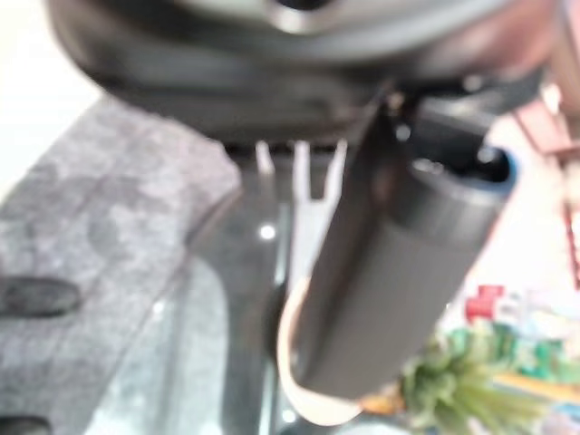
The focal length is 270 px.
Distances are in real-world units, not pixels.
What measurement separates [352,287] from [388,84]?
1.74 inches

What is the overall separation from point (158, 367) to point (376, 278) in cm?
24.5

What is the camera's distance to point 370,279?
63mm

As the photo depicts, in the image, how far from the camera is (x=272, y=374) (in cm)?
29.8

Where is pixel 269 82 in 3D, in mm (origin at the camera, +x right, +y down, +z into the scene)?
(-6, -27, 50)

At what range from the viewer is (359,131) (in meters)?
0.071

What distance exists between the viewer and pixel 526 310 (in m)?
0.478

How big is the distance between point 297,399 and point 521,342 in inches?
15.54

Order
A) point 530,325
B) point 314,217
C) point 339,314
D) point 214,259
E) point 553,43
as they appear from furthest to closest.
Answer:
point 530,325 → point 314,217 → point 214,259 → point 339,314 → point 553,43

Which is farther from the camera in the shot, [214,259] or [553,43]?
[214,259]

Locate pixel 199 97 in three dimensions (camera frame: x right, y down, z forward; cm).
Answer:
(-2.0, -2.6, 5.4)

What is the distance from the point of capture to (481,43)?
1.72 inches

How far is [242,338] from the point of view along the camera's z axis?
0.281 metres

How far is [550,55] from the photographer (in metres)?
0.049

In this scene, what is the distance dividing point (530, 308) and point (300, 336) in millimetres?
567

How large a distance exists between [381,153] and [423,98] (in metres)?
0.012

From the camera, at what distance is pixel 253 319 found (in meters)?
0.290

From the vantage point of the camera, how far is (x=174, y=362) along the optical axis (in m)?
0.241

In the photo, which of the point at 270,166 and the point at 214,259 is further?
the point at 214,259

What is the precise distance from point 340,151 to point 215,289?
0.213m

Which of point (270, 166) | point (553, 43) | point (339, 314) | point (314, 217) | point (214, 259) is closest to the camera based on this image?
point (553, 43)

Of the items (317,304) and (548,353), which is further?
(548,353)

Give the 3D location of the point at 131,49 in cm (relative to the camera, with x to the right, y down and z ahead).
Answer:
(-2.8, -2.9, 4.5)
